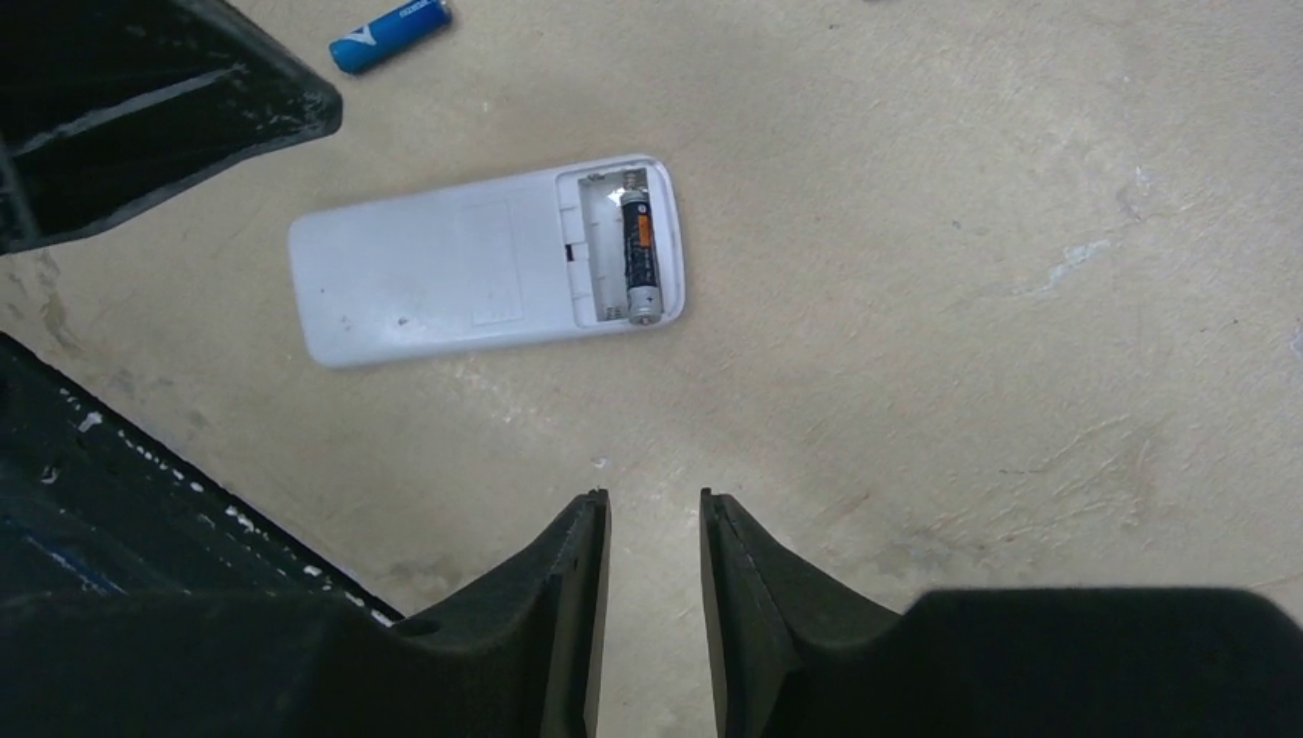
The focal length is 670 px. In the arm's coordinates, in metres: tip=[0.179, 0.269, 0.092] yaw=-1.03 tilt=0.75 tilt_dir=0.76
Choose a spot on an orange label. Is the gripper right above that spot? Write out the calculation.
Orange label: pixel (643, 226)
Spot straight below the gripper: (703, 435)
Gap right in the image ≈ -0.016 m
Gap up in the image ≈ 0.068 m
Image right, in the arm's axes = (cos(yaw), sin(yaw)) = (cos(-1.03), sin(-1.03)) = (0.515, -0.857)
Image up, in the arm's axes = (-sin(yaw), cos(yaw)) = (0.857, 0.515)
Move = gap right * image right + gap up * image up = -0.016 * (0.515, -0.857) + 0.068 * (0.857, 0.515) = (0.050, 0.049) m
Goal = tip + move = (0.179, 0.269) + (0.050, 0.049) = (0.229, 0.318) m
Length of the move = sqrt(0.050^2 + 0.049^2) = 0.070 m
Lined up (within 0.02 m)? 0.070 >= 0.02, so no
